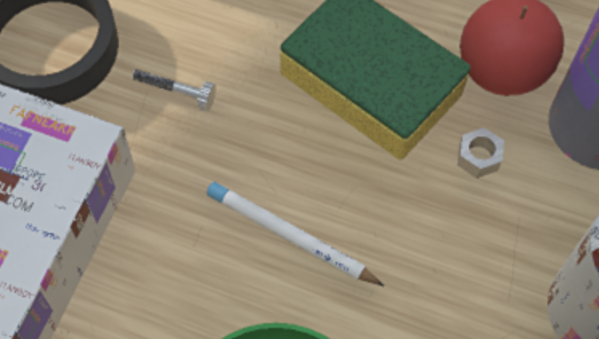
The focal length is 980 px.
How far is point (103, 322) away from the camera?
0.580 meters

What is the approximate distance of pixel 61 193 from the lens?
55.6 centimetres

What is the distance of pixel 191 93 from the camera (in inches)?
25.22

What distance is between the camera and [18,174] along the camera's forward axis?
561mm

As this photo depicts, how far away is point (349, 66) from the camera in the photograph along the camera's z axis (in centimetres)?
62.6
